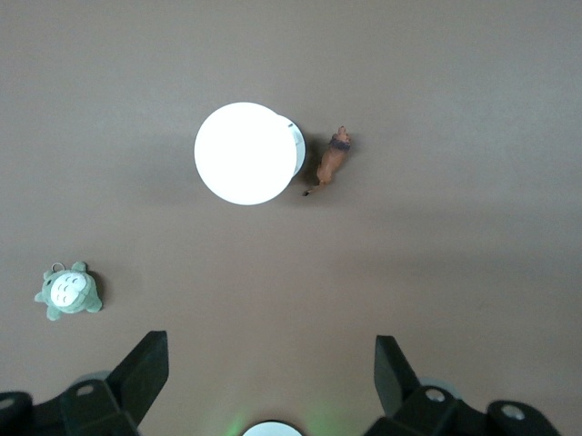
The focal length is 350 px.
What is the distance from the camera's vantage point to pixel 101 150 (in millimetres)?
627

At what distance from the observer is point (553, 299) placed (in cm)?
64.8

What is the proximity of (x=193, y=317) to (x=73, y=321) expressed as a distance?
241mm

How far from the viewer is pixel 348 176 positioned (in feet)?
2.038

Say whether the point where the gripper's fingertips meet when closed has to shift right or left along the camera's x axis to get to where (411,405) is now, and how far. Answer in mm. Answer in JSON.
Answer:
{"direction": "right", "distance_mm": 44}

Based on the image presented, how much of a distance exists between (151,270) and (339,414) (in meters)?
0.470

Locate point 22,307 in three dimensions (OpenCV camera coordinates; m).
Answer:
(-0.533, 0.168, 0.685)

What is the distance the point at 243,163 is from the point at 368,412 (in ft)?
1.903

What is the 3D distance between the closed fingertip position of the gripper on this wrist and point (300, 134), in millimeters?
480

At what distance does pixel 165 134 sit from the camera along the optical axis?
2.031ft

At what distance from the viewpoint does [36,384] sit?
0.716 metres

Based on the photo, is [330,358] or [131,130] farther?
[330,358]

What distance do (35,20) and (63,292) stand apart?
1.525 feet

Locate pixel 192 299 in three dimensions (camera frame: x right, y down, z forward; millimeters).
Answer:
(-194, 148, 672)

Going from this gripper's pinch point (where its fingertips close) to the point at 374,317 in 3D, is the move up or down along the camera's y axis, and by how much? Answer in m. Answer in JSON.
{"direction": "down", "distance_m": 0.119}

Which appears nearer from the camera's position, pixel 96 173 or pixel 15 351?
pixel 96 173

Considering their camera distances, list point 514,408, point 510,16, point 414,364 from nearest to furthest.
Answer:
point 514,408, point 510,16, point 414,364

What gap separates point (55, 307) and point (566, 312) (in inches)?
36.81

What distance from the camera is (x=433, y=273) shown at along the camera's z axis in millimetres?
647

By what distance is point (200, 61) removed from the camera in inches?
23.42

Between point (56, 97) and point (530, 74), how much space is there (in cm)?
81.1

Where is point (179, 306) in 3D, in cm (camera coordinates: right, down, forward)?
(-22.0, 16.3, 67.5)

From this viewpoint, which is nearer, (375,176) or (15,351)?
(375,176)

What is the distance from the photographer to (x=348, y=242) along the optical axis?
2.106ft

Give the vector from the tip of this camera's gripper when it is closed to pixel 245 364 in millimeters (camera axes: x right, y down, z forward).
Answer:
(-84, 219, 528)

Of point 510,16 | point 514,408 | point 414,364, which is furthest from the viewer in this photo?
point 414,364

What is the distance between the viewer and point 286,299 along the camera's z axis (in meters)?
0.665
